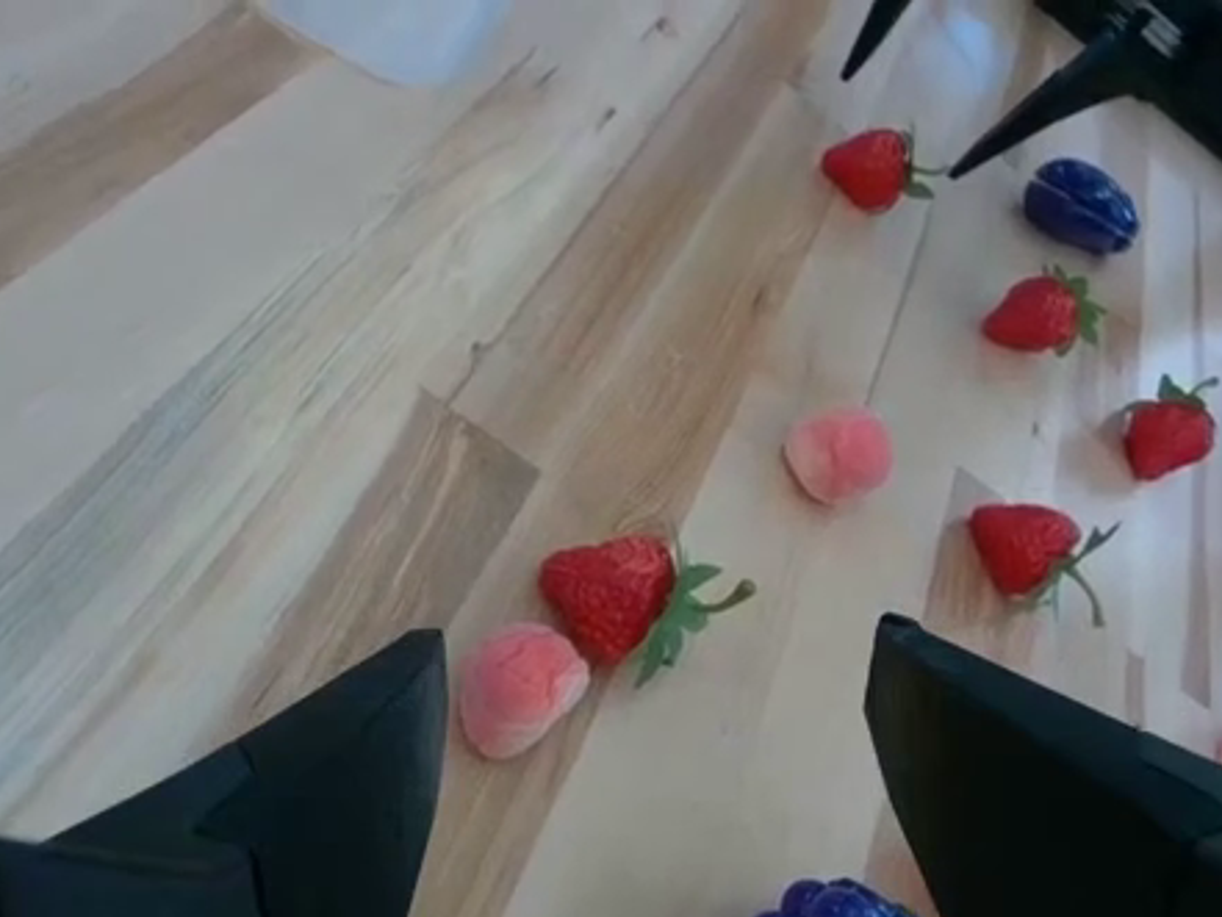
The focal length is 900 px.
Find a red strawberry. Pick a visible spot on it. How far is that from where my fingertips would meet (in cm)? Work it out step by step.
Where the fingertips would meet: at (651, 665), depth ≈ 11.0 cm
Red strawberry: at (1173, 419), depth ≈ 37.7 cm
Ahead = object depth - fingertip depth = 37.7 - 11.0 = 26.7 cm
Right of the fingertips ≈ 24.6 cm
Down from the fingertips ≈ -5.7 cm
Straight-line distance = √(ahead² + right² + down²) = √(26.7² + 24.6² + (-5.7)²) = 36.7 cm
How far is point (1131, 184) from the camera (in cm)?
52.9
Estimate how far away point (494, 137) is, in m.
0.306
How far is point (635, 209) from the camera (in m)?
0.321
